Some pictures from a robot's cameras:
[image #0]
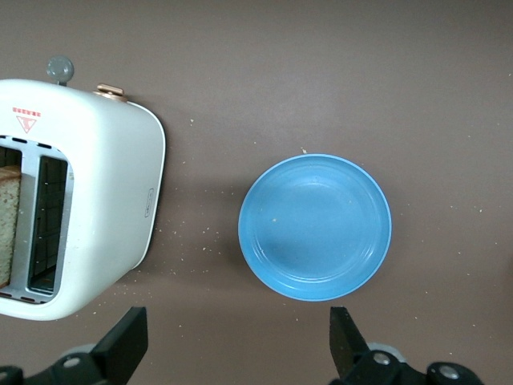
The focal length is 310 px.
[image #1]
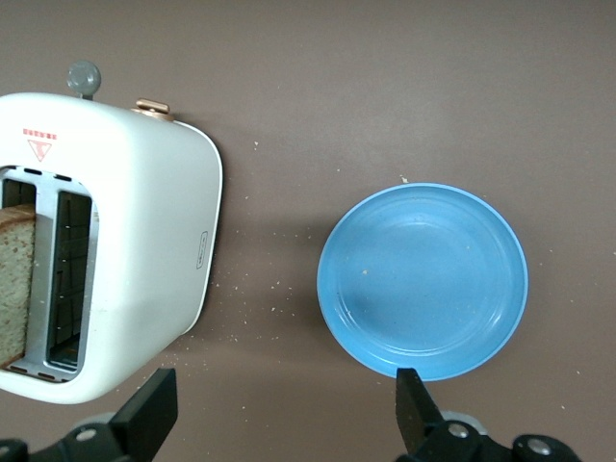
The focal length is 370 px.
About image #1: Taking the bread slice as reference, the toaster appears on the right side in the photo.
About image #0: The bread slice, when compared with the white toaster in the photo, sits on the left.
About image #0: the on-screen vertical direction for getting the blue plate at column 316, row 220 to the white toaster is up
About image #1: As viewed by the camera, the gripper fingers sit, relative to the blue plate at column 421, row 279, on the left.
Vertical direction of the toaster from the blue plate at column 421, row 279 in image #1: up
